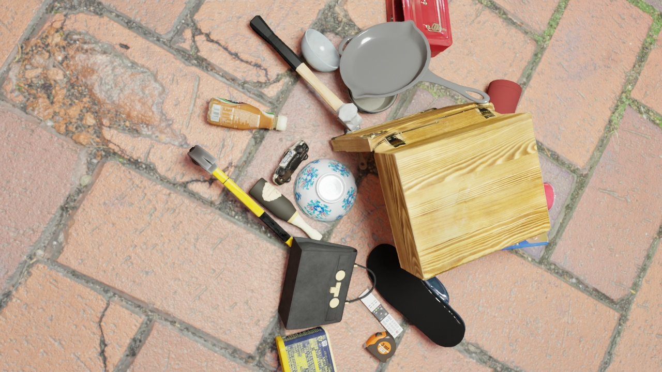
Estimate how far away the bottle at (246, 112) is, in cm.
102.0
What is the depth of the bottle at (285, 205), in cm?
102.6
